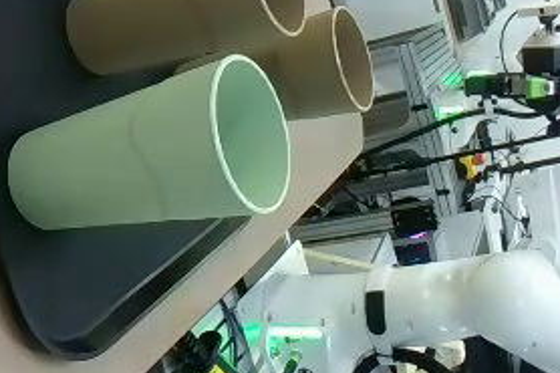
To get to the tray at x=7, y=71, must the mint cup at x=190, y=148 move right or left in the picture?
left

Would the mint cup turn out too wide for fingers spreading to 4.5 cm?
yep

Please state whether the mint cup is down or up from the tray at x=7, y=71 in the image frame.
down

